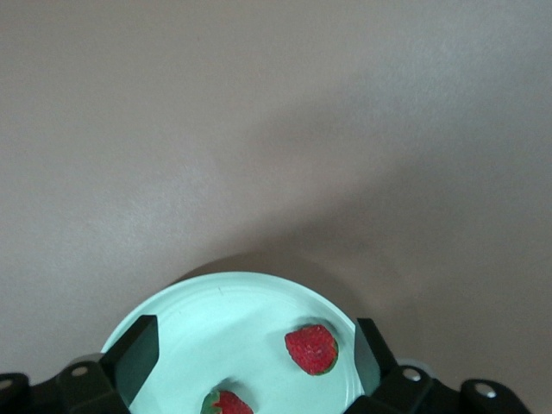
Query: distance from camera to pixel (368, 295) in cm? Don't use digits.
Result: Twenty-four centimetres
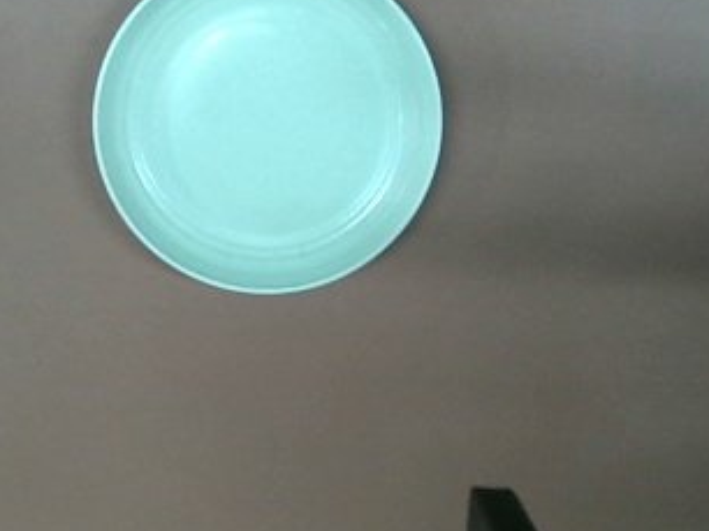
Query: distance from camera to pixel (19, 5) in cm? Don't use digits.
Result: Forty-nine centimetres
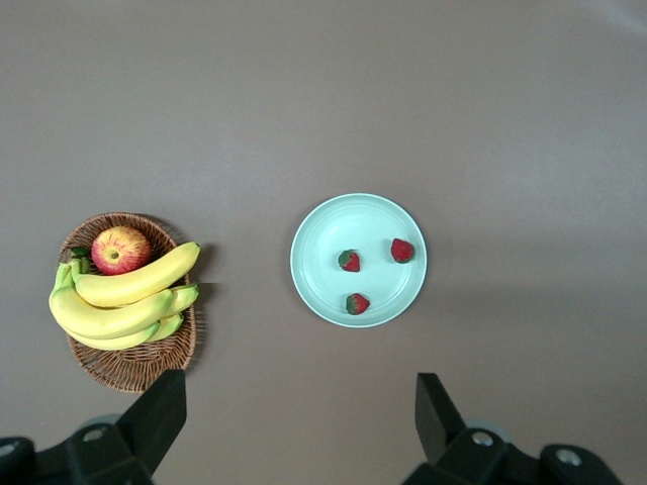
Query: distance from camera to pixel (544, 340) in cm? Don't use digits.
Result: Sixty centimetres
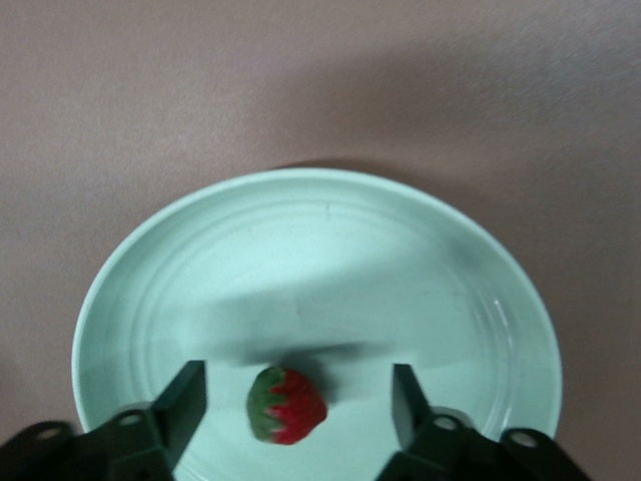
Query: distance from camera to pixel (268, 138) in cm? Don't use digits.
Result: Fifteen centimetres
